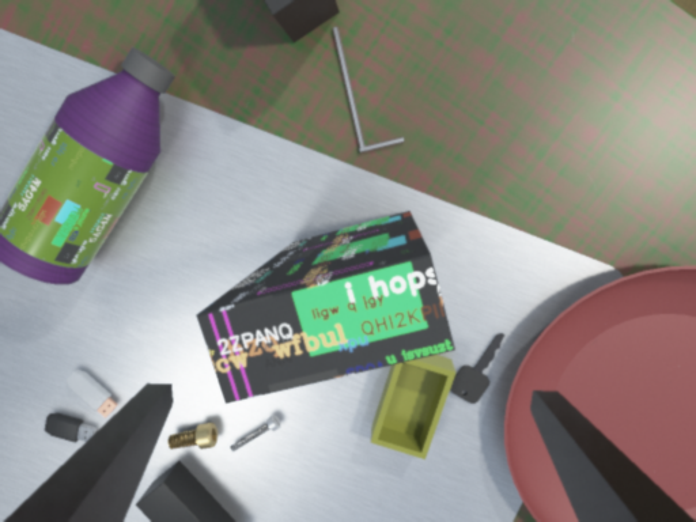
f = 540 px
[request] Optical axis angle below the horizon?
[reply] approximately 79°
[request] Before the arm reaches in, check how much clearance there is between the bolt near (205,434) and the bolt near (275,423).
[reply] approximately 0.4 inches
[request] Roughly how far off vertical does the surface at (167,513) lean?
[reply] approximately 90°
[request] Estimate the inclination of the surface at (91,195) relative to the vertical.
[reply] approximately 49°
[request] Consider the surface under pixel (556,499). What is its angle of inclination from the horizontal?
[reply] approximately 25°
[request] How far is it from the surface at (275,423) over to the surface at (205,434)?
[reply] approximately 2.0 inches
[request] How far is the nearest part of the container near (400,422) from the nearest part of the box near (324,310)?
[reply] approximately 2.2 inches
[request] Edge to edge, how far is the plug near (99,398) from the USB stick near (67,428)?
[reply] approximately 0.6 inches
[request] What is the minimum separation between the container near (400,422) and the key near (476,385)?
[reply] approximately 0.2 inches
